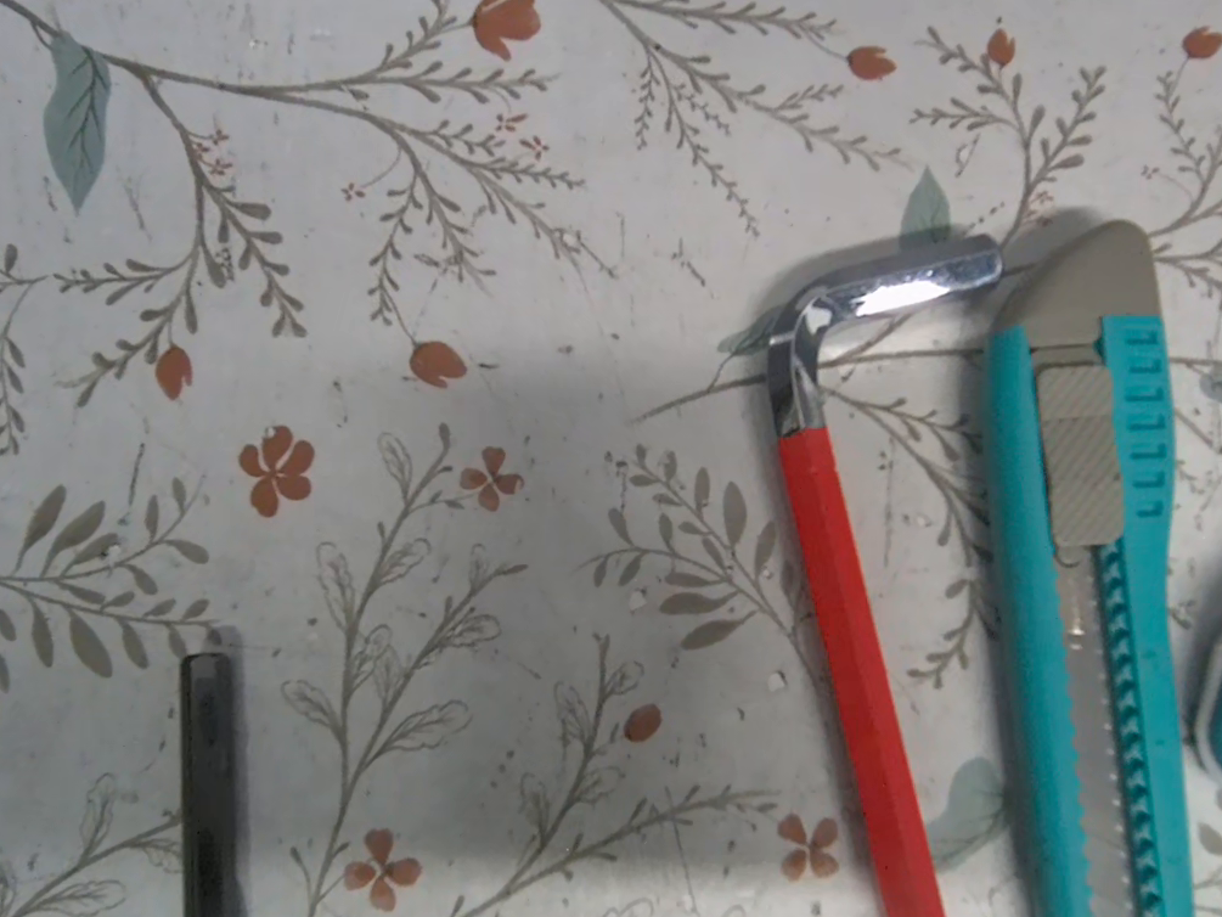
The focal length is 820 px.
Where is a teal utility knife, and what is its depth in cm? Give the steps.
Location: (1082, 420)
Endpoints: (1004, 650), (1168, 643)
Size in pixels = √((1168 − 1004)² + (650 − 643)²) = 164 px
Physical size ≈ 2.9 cm
Depth = focal length × physical size ÷ size in pixels = 820 × 2.9 ÷ 164 = 14.5 cm
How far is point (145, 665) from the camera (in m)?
0.169
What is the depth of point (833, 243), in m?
0.173
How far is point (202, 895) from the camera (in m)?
0.154
